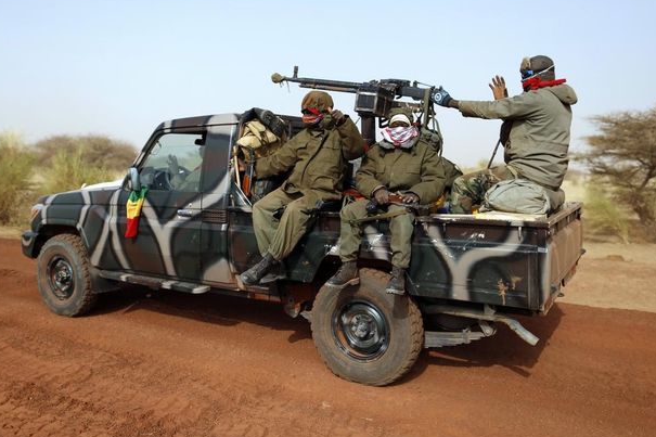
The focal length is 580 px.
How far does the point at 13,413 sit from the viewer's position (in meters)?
3.69

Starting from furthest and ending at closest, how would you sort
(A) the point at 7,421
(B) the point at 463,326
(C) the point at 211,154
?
(C) the point at 211,154 > (B) the point at 463,326 > (A) the point at 7,421

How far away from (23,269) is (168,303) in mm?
3170

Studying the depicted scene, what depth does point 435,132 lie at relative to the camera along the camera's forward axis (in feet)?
17.0

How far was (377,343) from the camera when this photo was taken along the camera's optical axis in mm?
4316

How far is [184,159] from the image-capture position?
17.9ft

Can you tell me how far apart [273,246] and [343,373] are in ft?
3.61

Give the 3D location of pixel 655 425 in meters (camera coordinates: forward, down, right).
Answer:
(3.72, 1.32, 2.09)

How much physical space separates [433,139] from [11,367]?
3.94m

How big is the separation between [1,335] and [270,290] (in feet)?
8.61

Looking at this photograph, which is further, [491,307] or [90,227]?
[90,227]

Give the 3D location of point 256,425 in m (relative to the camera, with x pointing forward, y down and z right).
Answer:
(3.60, 1.29, -0.45)

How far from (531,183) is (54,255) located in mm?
4828

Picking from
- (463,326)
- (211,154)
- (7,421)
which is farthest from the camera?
(211,154)

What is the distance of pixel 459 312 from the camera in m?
4.11

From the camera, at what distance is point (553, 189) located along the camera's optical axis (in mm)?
4759

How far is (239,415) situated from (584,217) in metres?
13.1

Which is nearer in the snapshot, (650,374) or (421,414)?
(421,414)

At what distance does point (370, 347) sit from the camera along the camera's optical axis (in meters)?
4.35

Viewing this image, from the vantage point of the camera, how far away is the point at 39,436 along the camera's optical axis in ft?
11.2

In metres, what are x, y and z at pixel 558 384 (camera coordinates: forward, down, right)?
(4.37, 1.25, 1.73)

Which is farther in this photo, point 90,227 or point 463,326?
point 90,227

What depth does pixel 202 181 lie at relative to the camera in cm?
516
